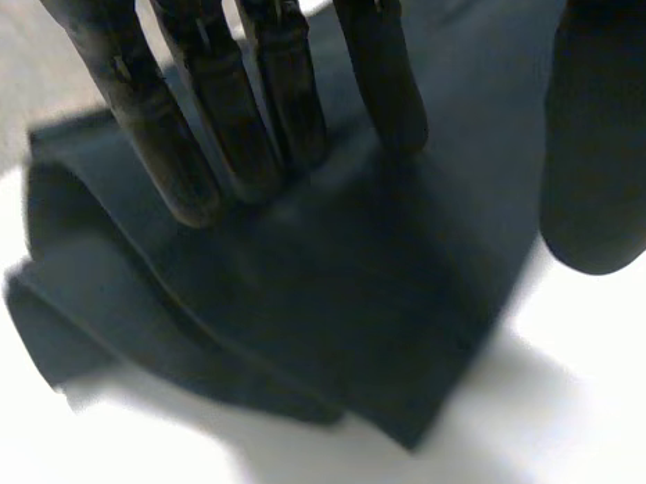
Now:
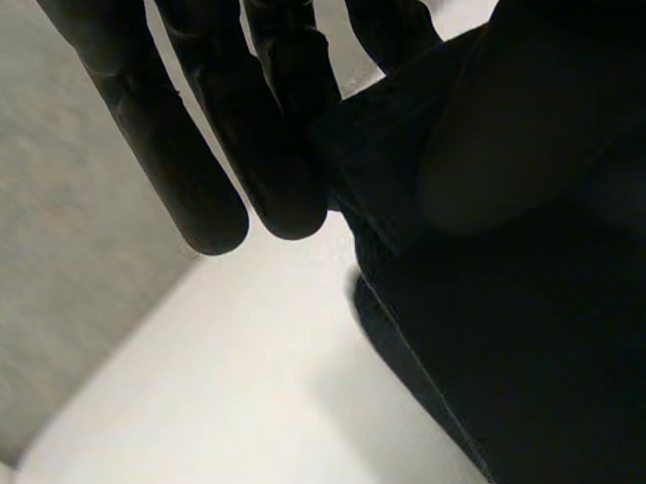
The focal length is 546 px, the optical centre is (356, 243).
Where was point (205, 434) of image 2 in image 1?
[18, 365]
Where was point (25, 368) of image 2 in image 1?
out of view
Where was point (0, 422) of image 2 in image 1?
out of view
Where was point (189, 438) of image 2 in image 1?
[1, 368]
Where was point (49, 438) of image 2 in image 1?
out of view
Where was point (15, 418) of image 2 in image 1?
out of view
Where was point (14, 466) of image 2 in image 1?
out of view
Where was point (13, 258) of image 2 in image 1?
out of view
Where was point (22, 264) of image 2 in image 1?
out of view
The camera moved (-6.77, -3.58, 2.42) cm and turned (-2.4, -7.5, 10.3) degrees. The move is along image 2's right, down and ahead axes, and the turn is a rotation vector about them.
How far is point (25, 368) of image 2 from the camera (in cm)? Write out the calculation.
Match in image 1: out of view, so can't triangulate
Depth by eye: about 62.6 cm
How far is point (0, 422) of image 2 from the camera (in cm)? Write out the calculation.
Match in image 1: out of view, so can't triangulate
Depth by eye: about 62.8 cm
